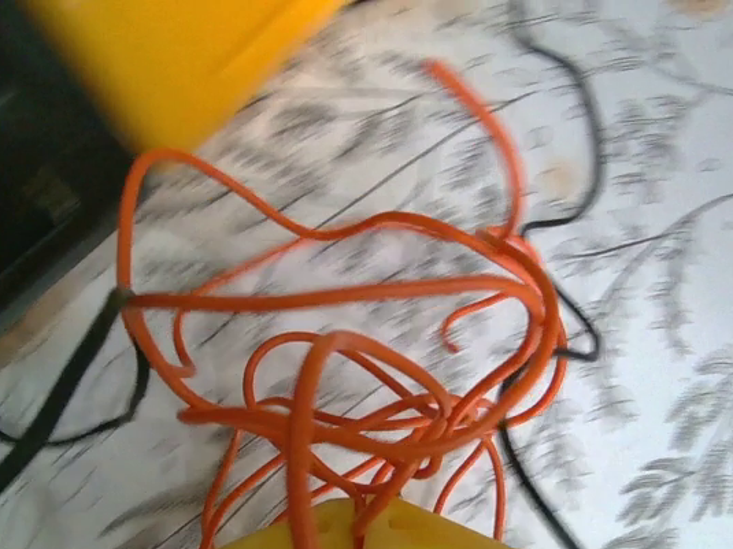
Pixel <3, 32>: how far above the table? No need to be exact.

2in.

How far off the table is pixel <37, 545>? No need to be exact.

0in.

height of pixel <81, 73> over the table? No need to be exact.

2in.

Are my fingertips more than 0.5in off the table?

Yes.

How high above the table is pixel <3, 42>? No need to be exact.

2in.

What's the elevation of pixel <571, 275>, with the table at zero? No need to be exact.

0in.

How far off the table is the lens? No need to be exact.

5in.

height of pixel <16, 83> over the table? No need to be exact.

2in.

